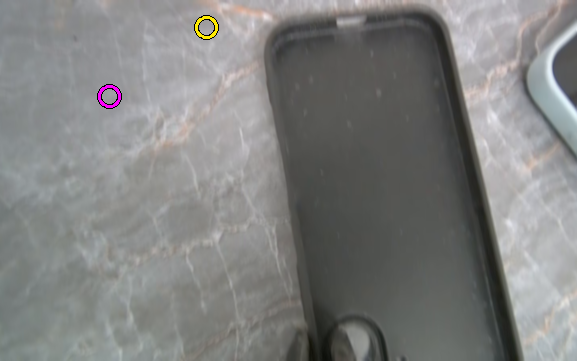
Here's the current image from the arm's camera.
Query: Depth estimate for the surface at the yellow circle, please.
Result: ~0.115 m
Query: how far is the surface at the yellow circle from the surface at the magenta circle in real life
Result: ~0.045 m
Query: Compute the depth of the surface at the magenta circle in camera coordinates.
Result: ~0.113 m
